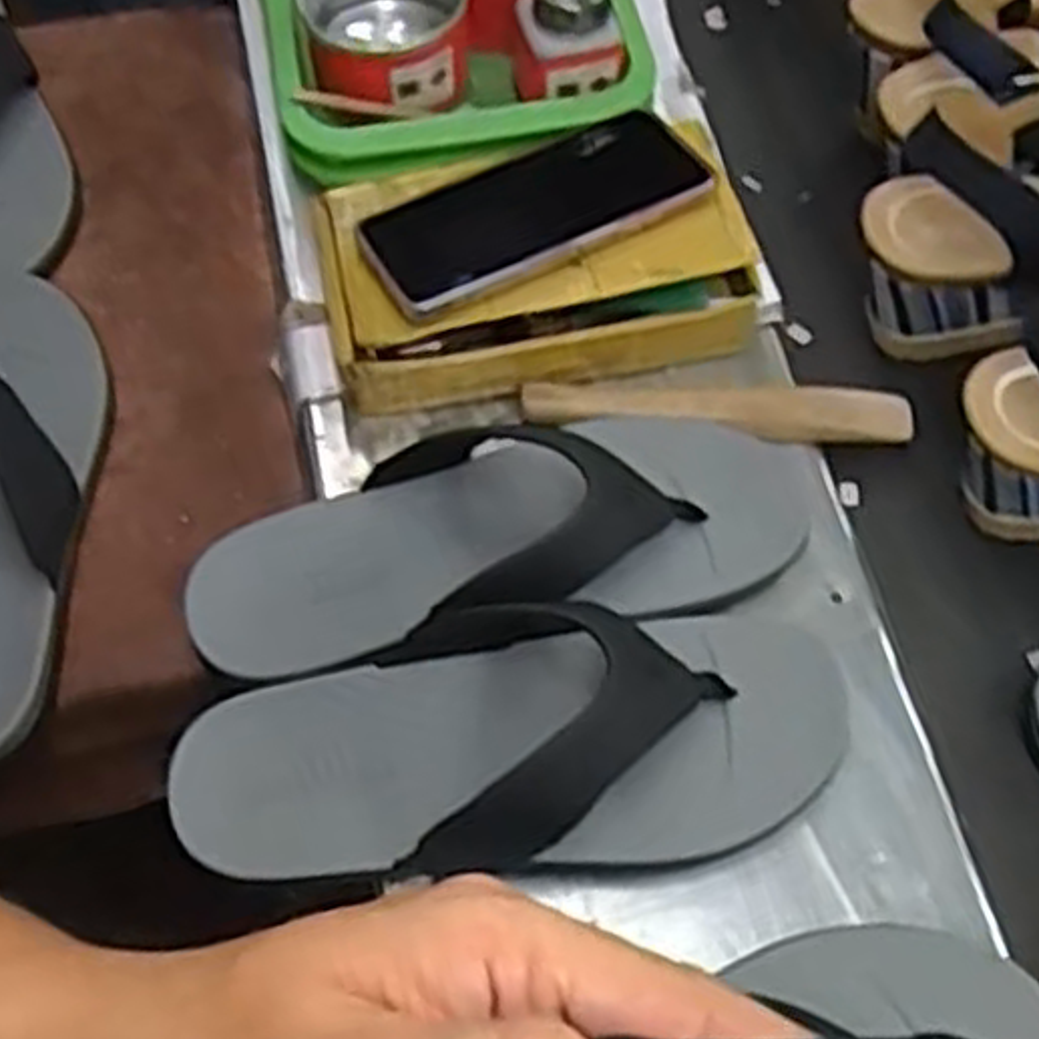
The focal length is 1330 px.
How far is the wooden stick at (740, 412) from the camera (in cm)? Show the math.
Endpoints: (519, 395), (913, 422)
Real size ~ 19.1 cm
Size in pixels = sqrt((913 - 519)**2 + (422 - 395)**2) = 395 px
Distance = focal length * real size / size in pixels = 1330 * 19.1 / 395 = 64.3 cm
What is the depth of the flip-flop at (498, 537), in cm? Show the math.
Endpoints: (186, 589), (806, 489)
Real size ~ 27.5 cm
Size in pixels = sqrt((806 - 186)**2 + (589 - 489)**2) = 628 px
Distance = focal length * real size / size in pixels = 1330 * 27.5 / 628 = 58.2 cm
